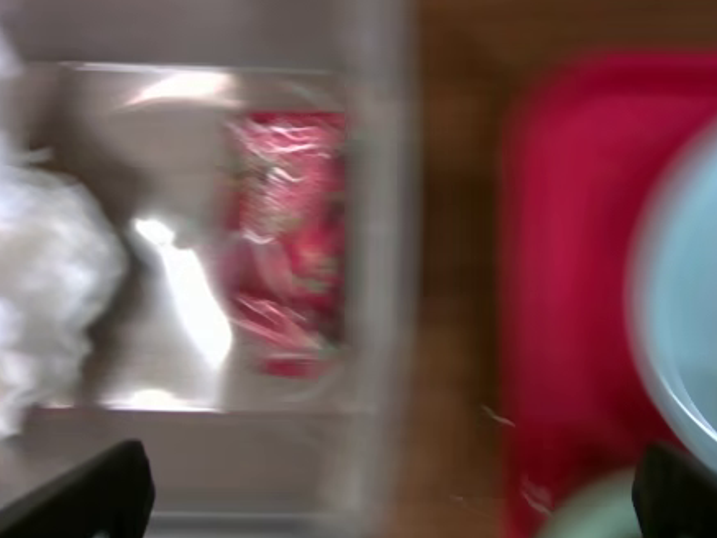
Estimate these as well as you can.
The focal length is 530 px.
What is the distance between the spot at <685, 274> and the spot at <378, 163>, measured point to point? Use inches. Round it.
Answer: 6 inches
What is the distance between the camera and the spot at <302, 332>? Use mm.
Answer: 224 millimeters
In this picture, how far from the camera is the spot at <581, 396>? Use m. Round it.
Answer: 0.23 meters
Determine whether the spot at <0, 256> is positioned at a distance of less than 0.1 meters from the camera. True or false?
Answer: false
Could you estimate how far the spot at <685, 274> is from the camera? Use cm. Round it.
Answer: 22 centimeters
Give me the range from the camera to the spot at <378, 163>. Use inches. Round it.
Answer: 9 inches
